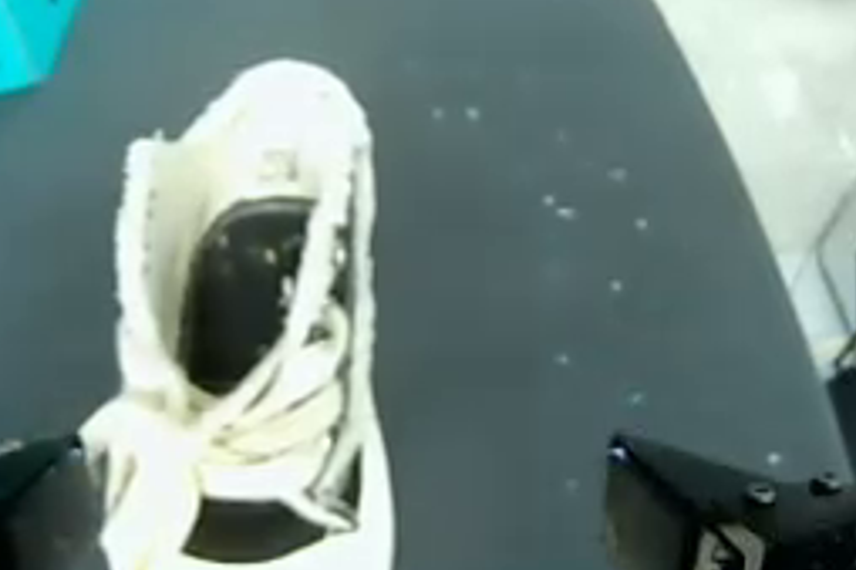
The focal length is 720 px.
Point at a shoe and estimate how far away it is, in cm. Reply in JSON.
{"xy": [237, 443], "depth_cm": 18.0}
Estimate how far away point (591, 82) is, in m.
0.380
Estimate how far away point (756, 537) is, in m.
0.061
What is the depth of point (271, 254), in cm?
22.4
